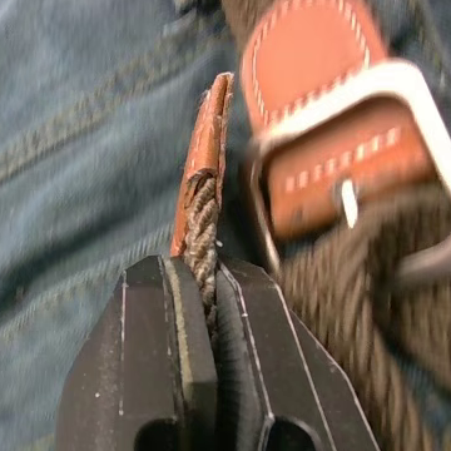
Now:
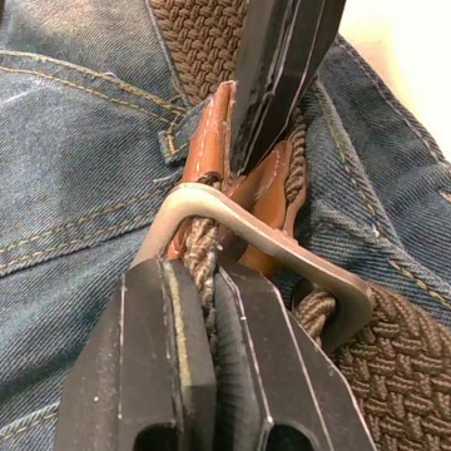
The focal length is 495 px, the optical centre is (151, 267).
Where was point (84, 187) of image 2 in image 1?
[99, 54]
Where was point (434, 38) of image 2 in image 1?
out of view
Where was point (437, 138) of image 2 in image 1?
out of view
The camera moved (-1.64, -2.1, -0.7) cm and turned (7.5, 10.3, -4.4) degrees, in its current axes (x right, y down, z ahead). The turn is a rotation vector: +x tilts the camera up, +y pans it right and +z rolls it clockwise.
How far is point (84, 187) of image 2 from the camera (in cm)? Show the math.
Same point in image 1: (99, 54)
Lens distortion: small
With the camera's turn undone = (99, 54) rotated by (-7.5, -10.3, 4.4) degrees = (25, 115)
Parallax in y = 115 - 187 = -72 px
Pixels from centre = 115 - 267 = -152 px
Depth = (focal length * move down - pixels from centre * move ahead) / parallax = (495 * (-2.1) - (-152) * (-0.7)) / (-72) = (-1039.5 - 106.4) / (-72) = -1145.9 / (-72) = 15.9 cm
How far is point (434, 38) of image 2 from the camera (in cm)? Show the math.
Same point in image 1: out of view, so can't triangulate
Depth ≈ 17.8 cm
